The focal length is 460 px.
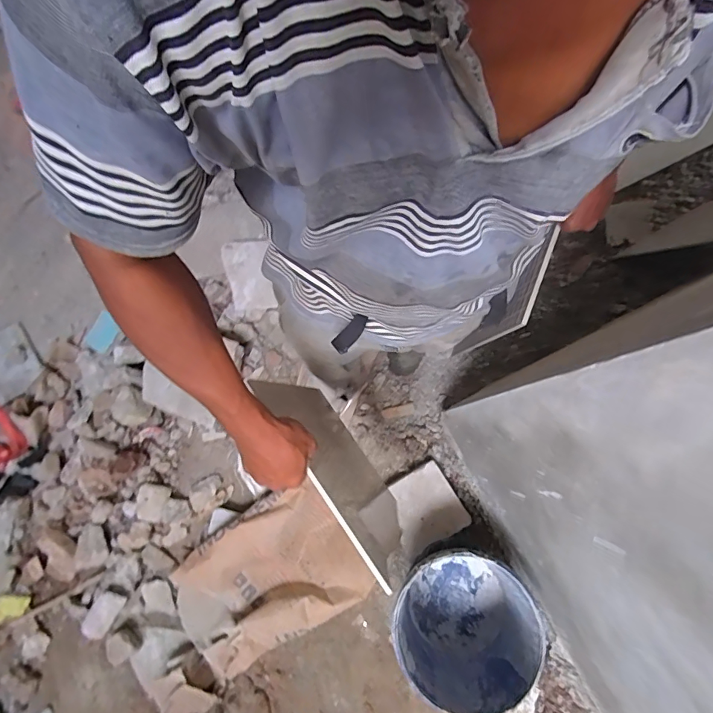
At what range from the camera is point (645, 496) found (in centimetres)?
45.9

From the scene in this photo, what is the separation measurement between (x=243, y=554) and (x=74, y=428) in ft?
2.094

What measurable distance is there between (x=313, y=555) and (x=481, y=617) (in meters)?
0.484

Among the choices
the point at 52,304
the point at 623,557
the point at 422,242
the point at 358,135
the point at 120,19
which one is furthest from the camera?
the point at 52,304

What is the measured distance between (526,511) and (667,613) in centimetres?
37.8

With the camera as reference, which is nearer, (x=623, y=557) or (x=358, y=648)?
(x=623, y=557)

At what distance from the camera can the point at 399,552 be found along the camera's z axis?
1.223 meters

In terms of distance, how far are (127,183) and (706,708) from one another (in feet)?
2.650

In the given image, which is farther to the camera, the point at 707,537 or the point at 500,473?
the point at 500,473

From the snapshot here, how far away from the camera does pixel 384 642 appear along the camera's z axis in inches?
50.74

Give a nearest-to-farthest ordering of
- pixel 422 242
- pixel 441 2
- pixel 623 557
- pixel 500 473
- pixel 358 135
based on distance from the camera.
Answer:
pixel 441 2 → pixel 358 135 → pixel 422 242 → pixel 623 557 → pixel 500 473

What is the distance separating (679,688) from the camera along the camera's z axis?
0.582 metres

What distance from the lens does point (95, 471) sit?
51.99 inches

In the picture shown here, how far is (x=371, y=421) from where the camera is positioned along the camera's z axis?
4.510 ft

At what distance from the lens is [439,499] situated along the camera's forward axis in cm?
127.7

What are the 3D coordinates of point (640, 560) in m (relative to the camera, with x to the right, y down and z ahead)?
(0.333, 0.238, 0.535)

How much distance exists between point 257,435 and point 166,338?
153 millimetres

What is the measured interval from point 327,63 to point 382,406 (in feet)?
3.889

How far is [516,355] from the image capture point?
1.349m

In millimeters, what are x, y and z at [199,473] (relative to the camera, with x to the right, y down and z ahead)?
(-463, 344, 1345)

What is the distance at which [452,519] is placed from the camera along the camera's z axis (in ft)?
4.169

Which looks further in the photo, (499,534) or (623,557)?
(499,534)

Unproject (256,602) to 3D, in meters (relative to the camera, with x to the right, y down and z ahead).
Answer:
(-0.274, 0.670, 1.244)
